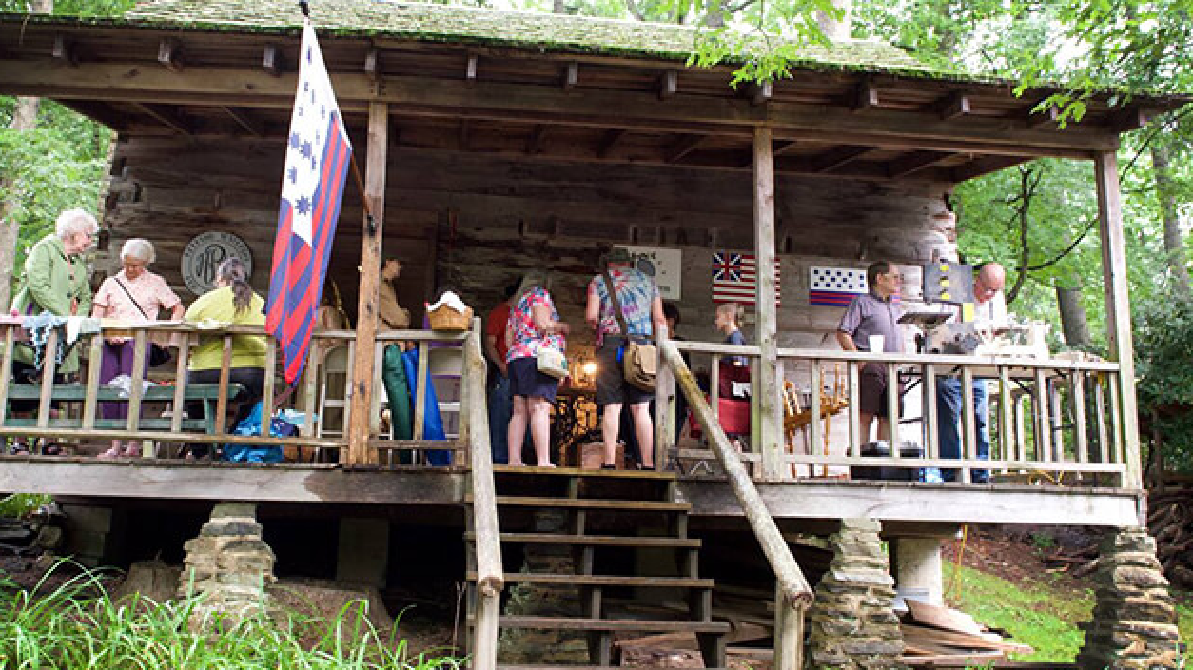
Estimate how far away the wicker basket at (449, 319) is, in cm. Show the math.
Edges: (426, 318), (472, 320)
Real size ≈ 30.5 cm
Size in pixels = √((472 − 426)² + (320 − 318)²) = 46 px
Focal length ≈ 970 px
Distance = focal length × real size / size in pixels = 970 × 30.5 / 46 = 643.2 cm
